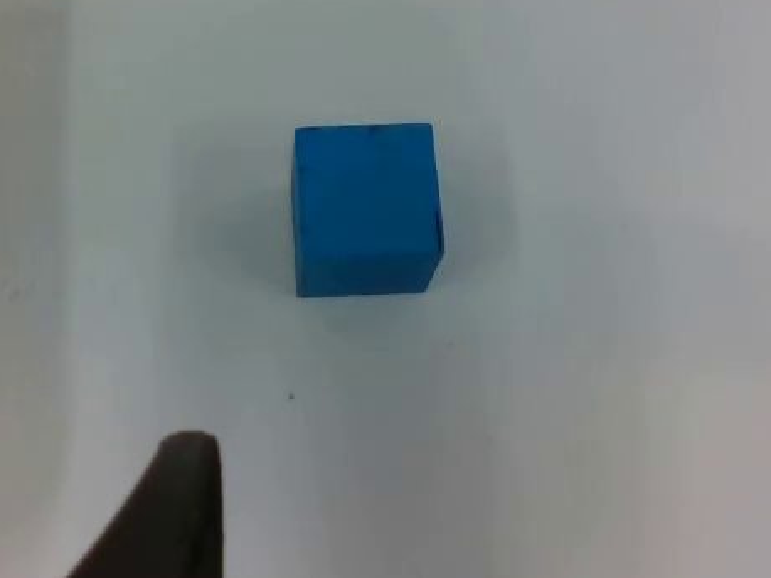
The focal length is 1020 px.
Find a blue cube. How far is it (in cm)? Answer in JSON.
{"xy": [366, 208], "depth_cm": 35.2}
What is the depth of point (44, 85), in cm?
43.1
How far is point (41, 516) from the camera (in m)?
0.363
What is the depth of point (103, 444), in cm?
37.3
